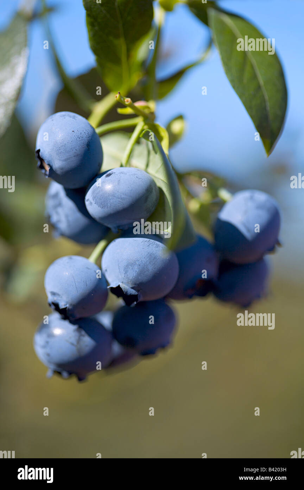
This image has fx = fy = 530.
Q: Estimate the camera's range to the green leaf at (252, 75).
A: The camera is 0.120 m from the green leaf at (252, 75).
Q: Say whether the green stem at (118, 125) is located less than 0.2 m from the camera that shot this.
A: Yes
